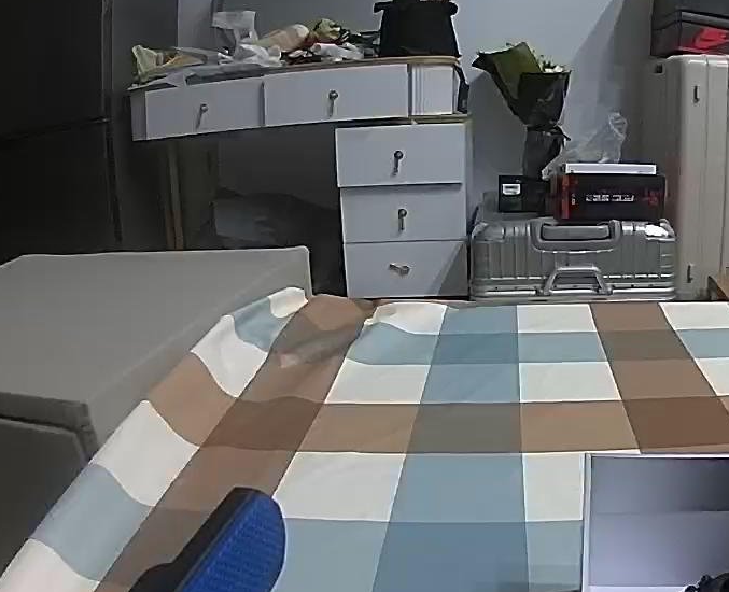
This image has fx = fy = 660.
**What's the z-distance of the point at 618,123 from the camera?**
The depth is 1.67m.

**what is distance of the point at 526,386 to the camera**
That's 0.42m.

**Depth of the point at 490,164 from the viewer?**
Looks like 2.02m.

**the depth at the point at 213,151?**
It's about 2.21m away.

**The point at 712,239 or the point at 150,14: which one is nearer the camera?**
That's the point at 712,239.

